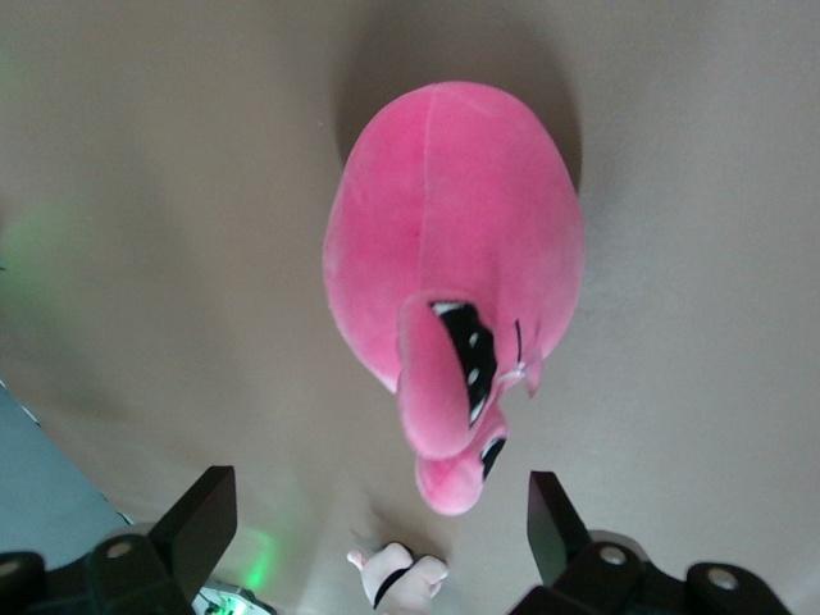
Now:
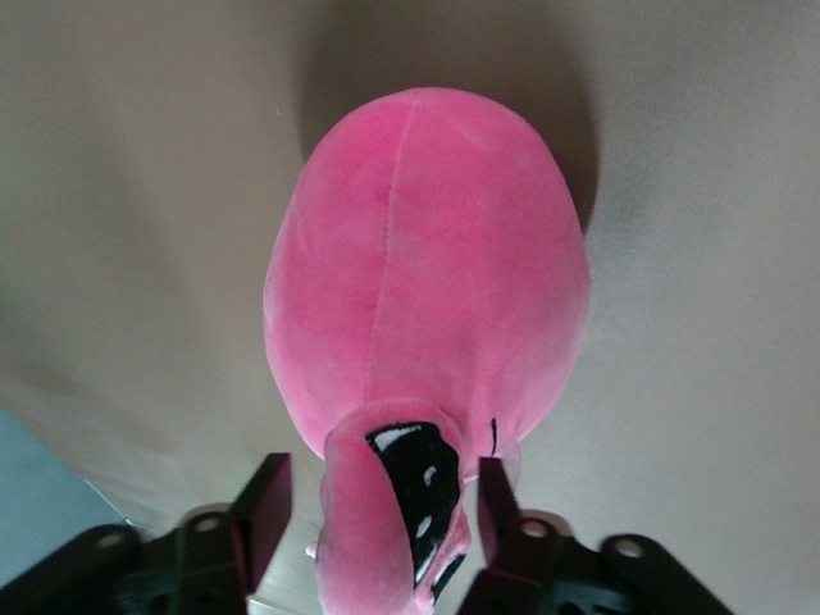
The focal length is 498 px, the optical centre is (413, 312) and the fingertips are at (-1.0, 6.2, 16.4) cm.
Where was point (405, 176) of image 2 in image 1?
[434, 138]
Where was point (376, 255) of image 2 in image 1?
[417, 196]
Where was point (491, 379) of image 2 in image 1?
[512, 284]
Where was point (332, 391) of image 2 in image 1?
[390, 304]
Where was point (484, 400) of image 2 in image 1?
[508, 300]
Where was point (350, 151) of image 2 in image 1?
[390, 128]
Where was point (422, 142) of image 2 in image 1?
[444, 115]
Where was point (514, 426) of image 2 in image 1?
[534, 332]
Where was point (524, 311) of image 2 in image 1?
[532, 231]
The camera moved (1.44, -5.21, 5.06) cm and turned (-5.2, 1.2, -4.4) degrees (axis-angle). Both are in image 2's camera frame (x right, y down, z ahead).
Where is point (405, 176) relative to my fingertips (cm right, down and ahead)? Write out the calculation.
Same point in image 1: (434, 138)
Lens distortion: small
Corrected for the turn = (434, 138) rotated by (5.2, -1.2, 4.4) degrees = (440, 88)
Shift in y = 88 - 176 = -88 px
Pixels from centre = 88 - 312 = -224 px
Depth = (focal length * move down - pixels from centre * move ahead) / shift = (498 * (-5.21) - (-224) * 5.06) / (-88) = (-2594.58 - (-1133.44)) / (-88) = -1461.14 / (-88) = 16.6 cm
Right of the camera = (x - centre x) * depth / focal length = (405 - 413) * 16.6 / 498 = -0.3 cm
Down from the camera = (y - centre y) * depth / focal length = (176 - 312) * 16.6 / 498 = -4.5 cm
Offset = (right, down, depth) - fingertips = (-0.3, -4.5, 16.6) - (-1.0, 6.2, 16.4) = (0.7, -10.7, 0.2) cm
Would closing now pinch that exact spot? no
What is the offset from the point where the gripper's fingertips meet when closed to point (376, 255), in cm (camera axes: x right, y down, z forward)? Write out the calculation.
Same point in image 1: (417, 196)
Lens distortion: small
Corrected for the turn = (417, 196) rotated by (5.2, -1.2, 4.4) degrees = (417, 148)
Shift in y = 148 - 255 = -107 px
Pixels from centre = 148 - 312 = -164 px
Depth = (focal length * move down - pixels from centre * move ahead) / shift = (498 * (-5.21) - (-164) * 5.06) / (-107) = (-2594.58 - (-829.84)) / (-107) = -1764.74 / (-107) = 16.5 cm
Right of the camera = (x - centre x) * depth / focal length = (376 - 413) * 16.5 / 498 = -1.2 cm
Down from the camera = (y - centre y) * depth / focal length = (255 - 312) * 16.5 / 498 = -1.9 cm
Offset = (right, down, depth) - fingertips = (-1.2, -1.9, 16.5) - (-1.0, 6.2, 16.4) = (-0.2, -8.1, 0.1) cm
Would closing now pinch that exact spot? no
